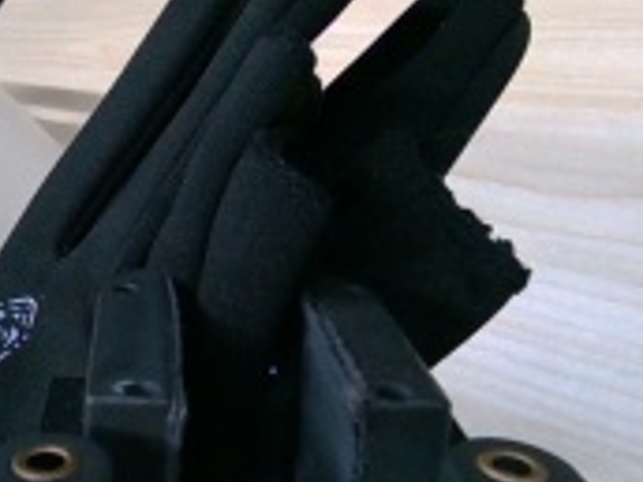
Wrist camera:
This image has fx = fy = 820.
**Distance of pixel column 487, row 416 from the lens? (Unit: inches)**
10.3 in

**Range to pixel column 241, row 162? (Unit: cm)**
9.5 cm

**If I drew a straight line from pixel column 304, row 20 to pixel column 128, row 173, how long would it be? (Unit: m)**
0.038 m

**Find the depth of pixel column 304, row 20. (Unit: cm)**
10.6 cm

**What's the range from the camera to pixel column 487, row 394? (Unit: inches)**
10.5 in

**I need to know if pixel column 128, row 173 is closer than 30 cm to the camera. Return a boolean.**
true

